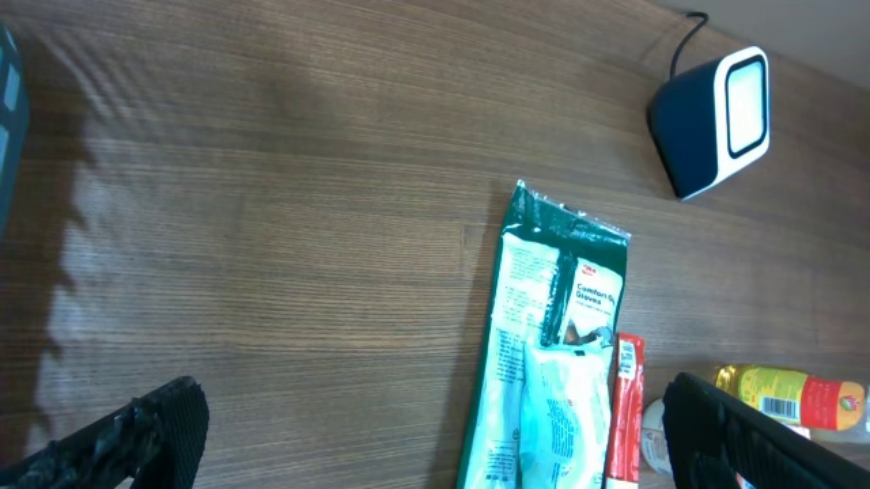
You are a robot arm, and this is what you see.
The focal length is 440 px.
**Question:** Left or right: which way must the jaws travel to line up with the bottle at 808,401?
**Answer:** My answer: right.

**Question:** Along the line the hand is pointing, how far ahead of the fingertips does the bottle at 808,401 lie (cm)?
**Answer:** 20.4 centimetres.

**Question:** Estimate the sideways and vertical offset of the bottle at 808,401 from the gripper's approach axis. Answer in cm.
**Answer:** You'd move 31.5 centimetres to the right and 20.9 centimetres down.

